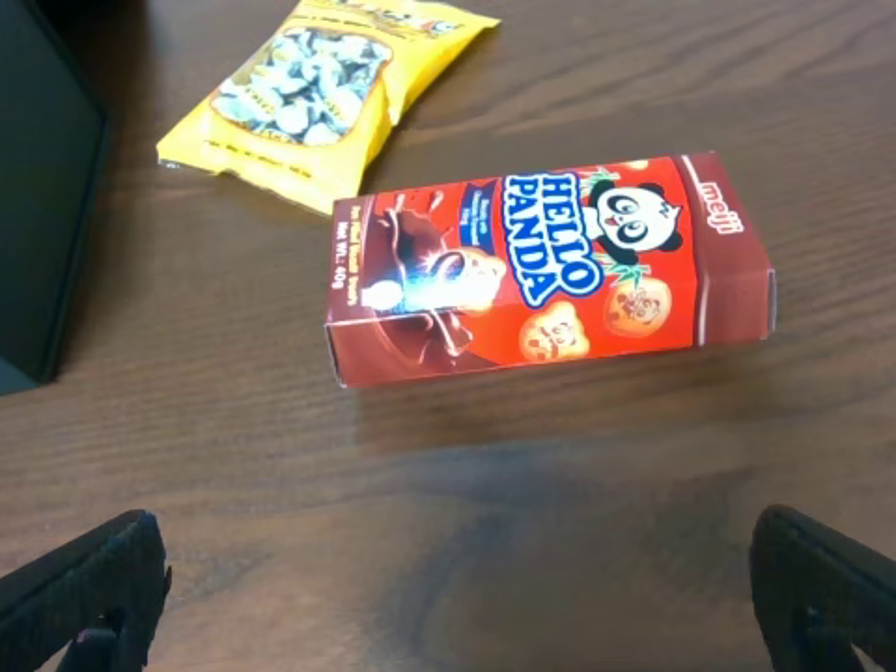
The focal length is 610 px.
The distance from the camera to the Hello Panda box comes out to 8 inches.
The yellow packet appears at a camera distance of 11 inches.
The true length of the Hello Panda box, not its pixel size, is 5 inches.
